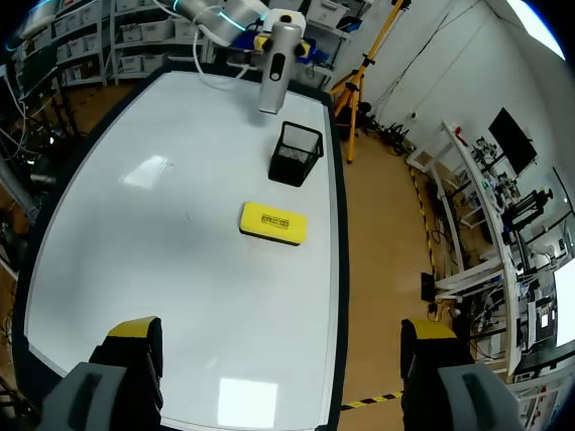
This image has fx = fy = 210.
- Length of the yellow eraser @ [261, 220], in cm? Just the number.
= 10.9
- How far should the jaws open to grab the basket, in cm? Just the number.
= 7.4
